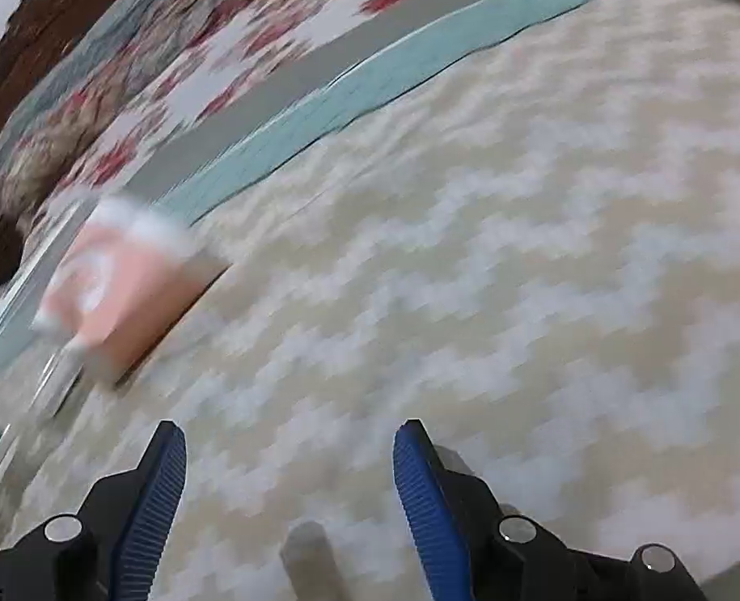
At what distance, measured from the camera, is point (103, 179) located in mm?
858

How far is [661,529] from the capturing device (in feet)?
0.30

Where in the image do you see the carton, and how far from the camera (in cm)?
[128,299], 20.6 cm

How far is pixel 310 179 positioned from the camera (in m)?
0.26

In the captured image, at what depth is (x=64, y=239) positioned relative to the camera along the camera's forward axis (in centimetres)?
23.8

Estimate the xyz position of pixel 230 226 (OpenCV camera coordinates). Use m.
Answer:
(-0.077, -0.042, 0.269)

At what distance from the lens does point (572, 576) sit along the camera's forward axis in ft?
0.21

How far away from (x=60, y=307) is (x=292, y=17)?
846mm

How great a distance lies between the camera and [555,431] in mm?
118

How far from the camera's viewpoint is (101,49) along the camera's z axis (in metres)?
1.54

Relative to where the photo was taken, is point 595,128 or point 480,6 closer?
point 595,128

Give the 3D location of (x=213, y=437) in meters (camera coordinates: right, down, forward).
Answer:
(-0.056, 0.050, 0.171)

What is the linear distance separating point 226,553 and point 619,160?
0.621 ft

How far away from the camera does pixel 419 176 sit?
0.21m

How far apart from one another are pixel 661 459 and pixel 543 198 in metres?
0.10

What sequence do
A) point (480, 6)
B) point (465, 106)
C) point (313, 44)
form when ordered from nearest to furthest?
1. point (465, 106)
2. point (480, 6)
3. point (313, 44)

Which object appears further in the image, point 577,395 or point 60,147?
point 60,147

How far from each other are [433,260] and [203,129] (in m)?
0.35
